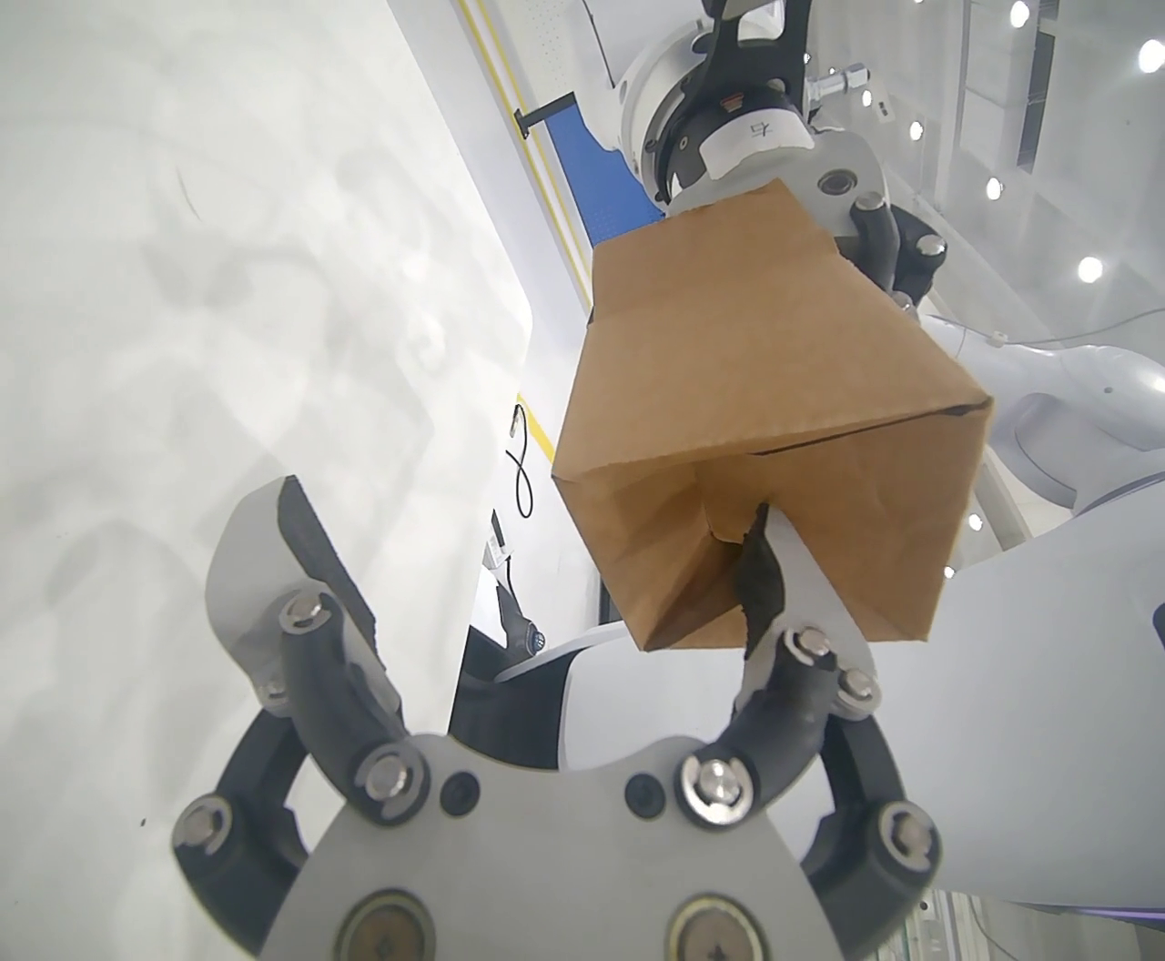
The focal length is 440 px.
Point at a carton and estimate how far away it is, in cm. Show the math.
Pixel: (764, 363)
Edges: (573, 387), (975, 467)
Size in the image = sqrt((975 - 573)^2 + (467 - 387)^2) = 410 px
True size: about 8.3 cm
Depth = focal length * true size / size in the image = 440 * 8.3 / 410 = 8.9 cm
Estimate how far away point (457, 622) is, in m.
0.345
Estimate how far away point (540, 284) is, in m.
2.366
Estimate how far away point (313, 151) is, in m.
0.266
